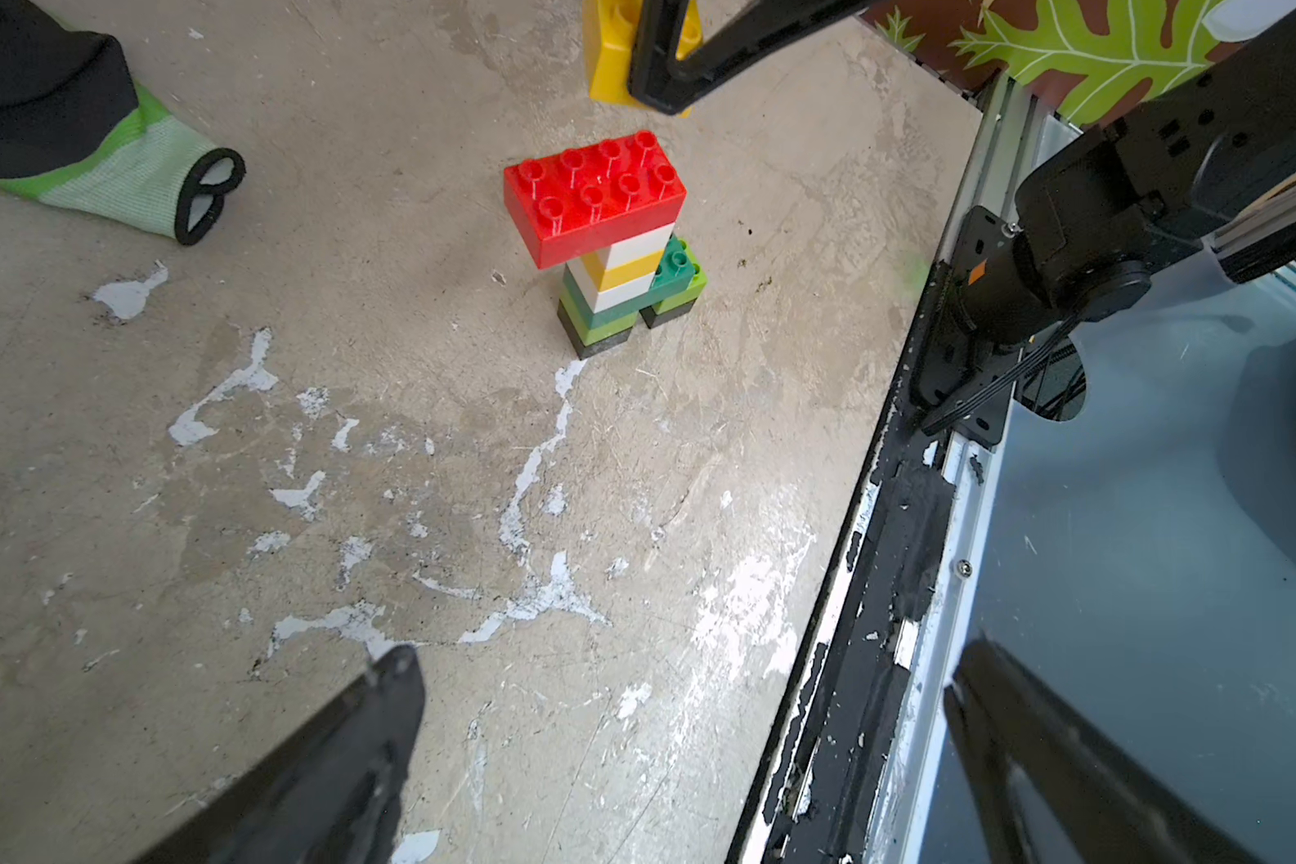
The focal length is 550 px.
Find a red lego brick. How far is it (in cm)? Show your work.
Pixel: (584, 198)
Edges: (515, 222), (670, 165)
Span in the image = √((670 - 515)² + (222 - 165)²) = 165 px
True span ≈ 6.4 cm
Distance = focal length · true span / span in the image = 550 · 6.4 / 165 = 21.3 cm
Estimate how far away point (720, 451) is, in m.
0.332
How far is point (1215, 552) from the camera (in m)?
0.423
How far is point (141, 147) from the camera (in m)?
0.280
